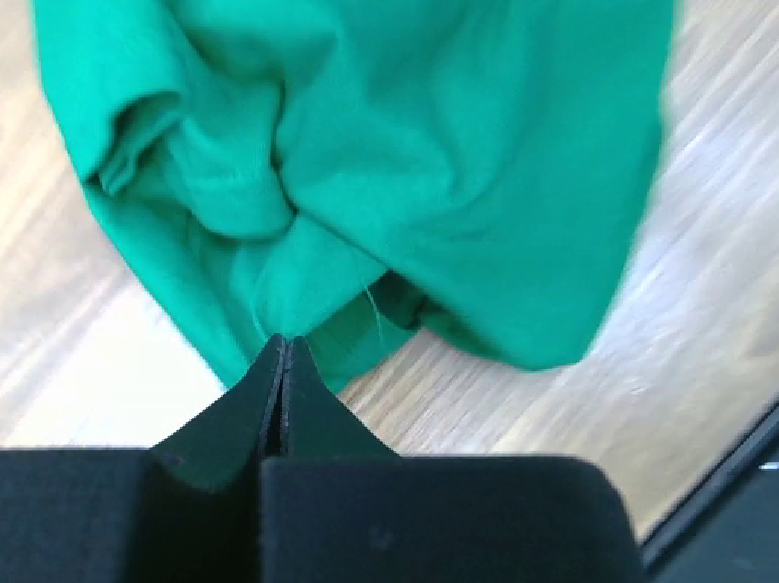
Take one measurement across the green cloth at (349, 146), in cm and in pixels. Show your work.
Real size ≈ 21.1 cm
Endpoints: (67, 146), (658, 146)
Size in pixels = 658 − 67 = 591 px
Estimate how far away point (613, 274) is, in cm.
20.6
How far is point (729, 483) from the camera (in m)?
0.221
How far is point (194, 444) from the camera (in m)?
0.082
